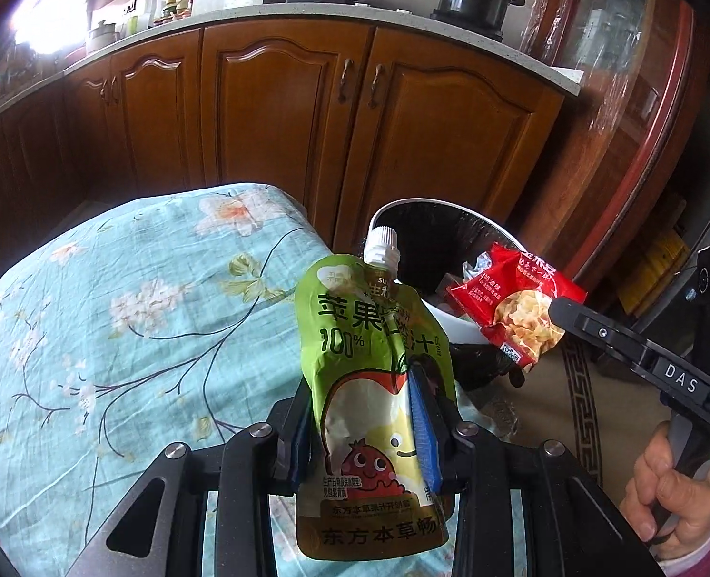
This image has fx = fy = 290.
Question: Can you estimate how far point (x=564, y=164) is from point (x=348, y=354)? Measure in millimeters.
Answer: 776

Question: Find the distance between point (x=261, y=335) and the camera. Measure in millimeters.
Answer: 193

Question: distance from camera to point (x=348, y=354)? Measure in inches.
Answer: 3.9

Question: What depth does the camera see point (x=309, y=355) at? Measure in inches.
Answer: 3.8

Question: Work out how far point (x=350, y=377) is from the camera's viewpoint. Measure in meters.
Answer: 0.097

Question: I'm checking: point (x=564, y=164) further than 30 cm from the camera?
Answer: Yes

